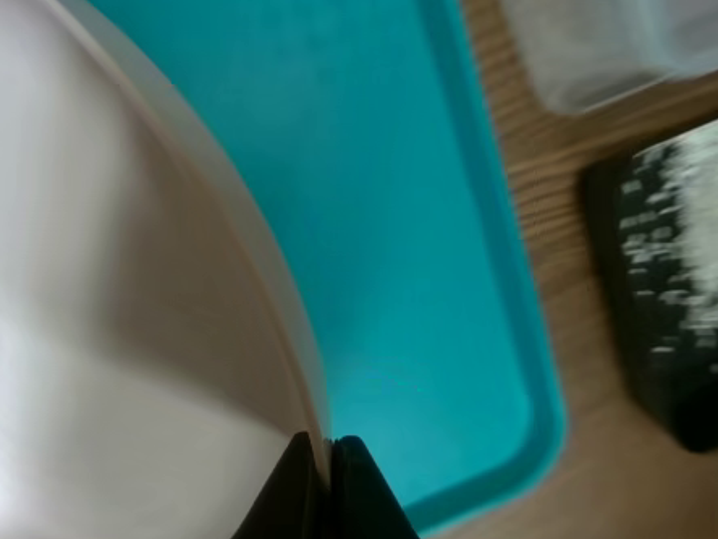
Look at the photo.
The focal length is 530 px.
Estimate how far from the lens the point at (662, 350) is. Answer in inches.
Approx. 13.6 in.
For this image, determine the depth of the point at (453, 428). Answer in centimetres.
Approx. 32.5 cm.
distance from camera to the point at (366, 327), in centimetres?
Approx. 30.1 cm.
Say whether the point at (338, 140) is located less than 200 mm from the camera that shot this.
No.
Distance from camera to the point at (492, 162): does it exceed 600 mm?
No.
